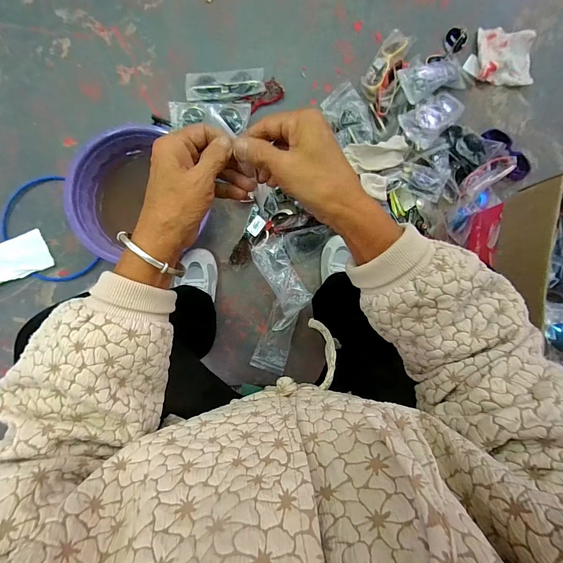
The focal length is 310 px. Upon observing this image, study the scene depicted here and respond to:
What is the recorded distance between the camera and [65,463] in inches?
8.27

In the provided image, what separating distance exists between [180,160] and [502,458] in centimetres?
30.3

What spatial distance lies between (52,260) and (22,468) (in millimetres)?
703

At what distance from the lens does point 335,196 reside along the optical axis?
0.234m

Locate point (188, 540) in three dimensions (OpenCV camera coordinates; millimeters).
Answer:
(-43, 120, 143)

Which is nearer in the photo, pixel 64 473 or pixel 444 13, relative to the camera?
pixel 64 473

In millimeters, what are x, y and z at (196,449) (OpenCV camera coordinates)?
(-55, 110, 202)

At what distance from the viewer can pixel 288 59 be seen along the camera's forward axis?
77.0cm

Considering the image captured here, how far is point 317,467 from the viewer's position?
0.182m

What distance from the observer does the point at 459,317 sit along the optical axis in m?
0.243

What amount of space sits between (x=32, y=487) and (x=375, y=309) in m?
0.261

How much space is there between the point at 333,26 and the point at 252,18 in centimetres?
20.2

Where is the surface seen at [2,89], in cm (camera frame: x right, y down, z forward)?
(-69.5, -47.8, 77.1)

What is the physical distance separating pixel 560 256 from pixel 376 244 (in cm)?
60.7

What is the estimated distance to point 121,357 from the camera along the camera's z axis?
0.777 ft

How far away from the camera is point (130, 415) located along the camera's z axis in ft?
0.806

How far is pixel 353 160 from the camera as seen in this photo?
2.239 ft

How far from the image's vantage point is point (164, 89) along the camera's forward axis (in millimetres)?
776

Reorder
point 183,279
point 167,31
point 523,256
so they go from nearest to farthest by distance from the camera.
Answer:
point 523,256 → point 183,279 → point 167,31

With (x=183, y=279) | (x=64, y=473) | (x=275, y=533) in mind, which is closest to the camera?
(x=275, y=533)

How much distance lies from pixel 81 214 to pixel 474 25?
1.067m

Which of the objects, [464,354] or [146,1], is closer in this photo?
[464,354]

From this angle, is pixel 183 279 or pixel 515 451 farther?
pixel 183 279
